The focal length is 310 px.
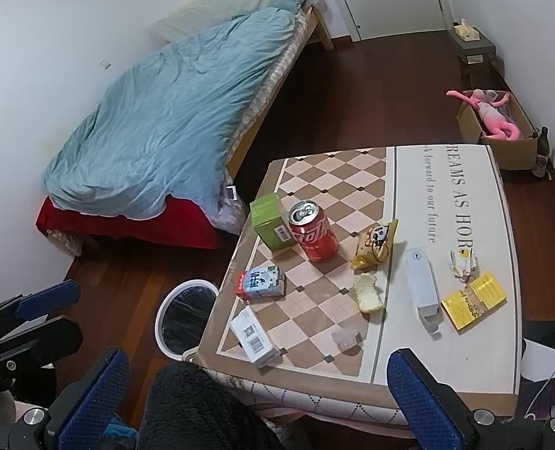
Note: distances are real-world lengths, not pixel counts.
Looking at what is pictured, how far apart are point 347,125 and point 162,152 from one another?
1.01 m

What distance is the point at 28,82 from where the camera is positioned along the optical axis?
1514 millimetres

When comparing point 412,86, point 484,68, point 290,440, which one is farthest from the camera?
point 412,86

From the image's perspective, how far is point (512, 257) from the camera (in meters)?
0.42

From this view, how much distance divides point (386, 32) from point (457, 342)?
106.17 inches

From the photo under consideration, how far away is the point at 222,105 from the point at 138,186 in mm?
408

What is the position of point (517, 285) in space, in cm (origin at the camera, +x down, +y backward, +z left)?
(8.3, -38.8, -39.5)

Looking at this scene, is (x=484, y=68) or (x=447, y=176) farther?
(x=484, y=68)

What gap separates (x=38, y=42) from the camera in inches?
59.89

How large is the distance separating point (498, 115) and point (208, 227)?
1.25 m

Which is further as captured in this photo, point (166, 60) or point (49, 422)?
point (166, 60)

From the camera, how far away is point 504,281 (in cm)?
40.3

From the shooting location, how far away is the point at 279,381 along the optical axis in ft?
1.52

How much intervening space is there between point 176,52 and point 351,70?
1280mm

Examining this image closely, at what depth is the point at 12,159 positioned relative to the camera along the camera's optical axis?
1.46 m

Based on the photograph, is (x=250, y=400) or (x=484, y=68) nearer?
(x=250, y=400)

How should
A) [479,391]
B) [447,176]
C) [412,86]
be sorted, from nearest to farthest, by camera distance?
[479,391] < [447,176] < [412,86]

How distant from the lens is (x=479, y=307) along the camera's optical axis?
15.25 inches

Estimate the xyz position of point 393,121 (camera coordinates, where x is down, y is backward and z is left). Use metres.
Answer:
(-0.538, -1.450, -0.589)

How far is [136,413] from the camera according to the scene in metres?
0.99

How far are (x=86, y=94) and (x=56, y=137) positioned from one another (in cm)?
46.6

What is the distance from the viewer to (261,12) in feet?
5.43

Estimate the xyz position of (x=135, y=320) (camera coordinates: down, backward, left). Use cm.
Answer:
(44.5, -131.9, 67.8)
